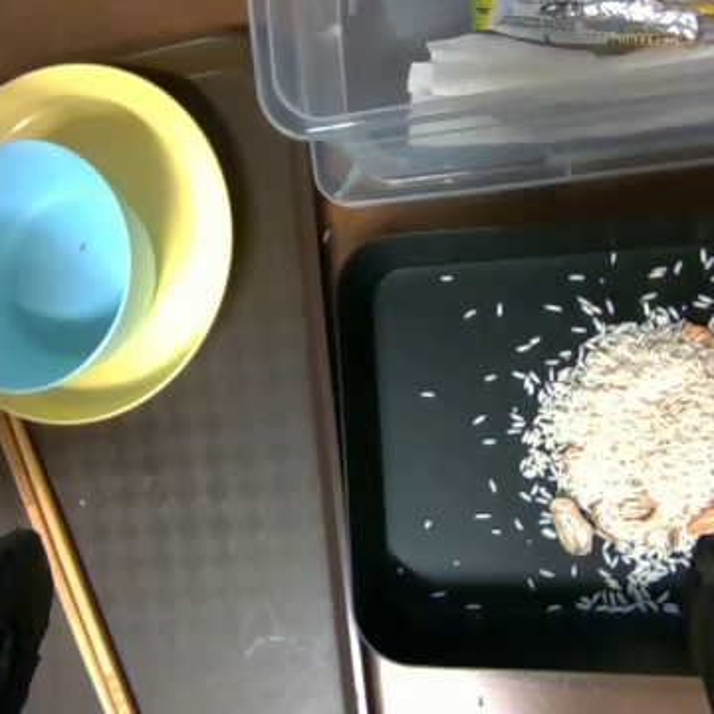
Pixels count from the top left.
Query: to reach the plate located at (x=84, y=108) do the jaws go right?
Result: Nope
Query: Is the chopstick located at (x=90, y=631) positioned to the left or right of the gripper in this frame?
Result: Left
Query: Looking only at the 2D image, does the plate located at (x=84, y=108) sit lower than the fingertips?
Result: Nope
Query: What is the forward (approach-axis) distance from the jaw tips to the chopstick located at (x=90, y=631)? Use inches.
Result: Roughly 7.0 in
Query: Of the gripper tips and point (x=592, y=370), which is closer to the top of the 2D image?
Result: Point (x=592, y=370)
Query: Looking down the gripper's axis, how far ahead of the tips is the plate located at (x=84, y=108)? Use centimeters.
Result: Roughly 29.2 cm
